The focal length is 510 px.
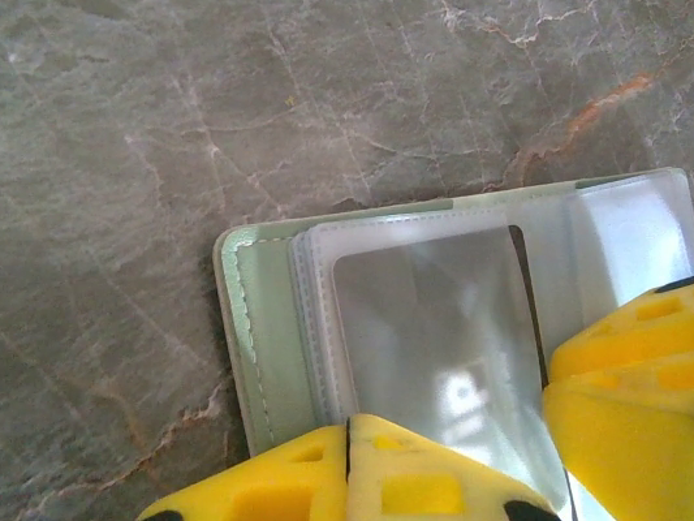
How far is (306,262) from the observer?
98 mm

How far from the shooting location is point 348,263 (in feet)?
0.333

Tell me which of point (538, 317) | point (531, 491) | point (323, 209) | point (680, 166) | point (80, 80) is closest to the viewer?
point (531, 491)

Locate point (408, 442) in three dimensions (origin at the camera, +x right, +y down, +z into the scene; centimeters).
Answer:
(1.0, 2.8, 8.0)

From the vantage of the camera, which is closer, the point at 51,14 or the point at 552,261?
the point at 51,14

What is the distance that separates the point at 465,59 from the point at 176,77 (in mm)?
74

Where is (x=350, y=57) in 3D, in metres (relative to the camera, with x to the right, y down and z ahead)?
(0.001, -0.045, 0.113)

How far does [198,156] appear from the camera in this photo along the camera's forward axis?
0.312ft

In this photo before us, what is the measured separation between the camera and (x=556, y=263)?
5.35 inches

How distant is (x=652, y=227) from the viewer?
15.9 centimetres

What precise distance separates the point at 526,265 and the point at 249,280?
73mm

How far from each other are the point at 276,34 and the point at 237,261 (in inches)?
1.90

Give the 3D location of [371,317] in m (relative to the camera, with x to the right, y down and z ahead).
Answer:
(0.005, 0.011, 0.103)

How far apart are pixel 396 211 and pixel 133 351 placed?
61 millimetres

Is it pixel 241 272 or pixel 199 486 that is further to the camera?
pixel 241 272

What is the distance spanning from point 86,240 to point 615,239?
0.454 feet

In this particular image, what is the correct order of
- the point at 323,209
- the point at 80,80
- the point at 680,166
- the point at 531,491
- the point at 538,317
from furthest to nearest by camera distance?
the point at 680,166
the point at 538,317
the point at 323,209
the point at 80,80
the point at 531,491

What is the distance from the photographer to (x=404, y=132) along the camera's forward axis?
0.391ft

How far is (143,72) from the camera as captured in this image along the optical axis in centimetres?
9.1

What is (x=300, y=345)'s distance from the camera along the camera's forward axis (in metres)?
0.099

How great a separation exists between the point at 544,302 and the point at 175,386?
0.301 ft

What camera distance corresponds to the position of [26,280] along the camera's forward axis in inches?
3.15

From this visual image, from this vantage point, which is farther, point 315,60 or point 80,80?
point 315,60
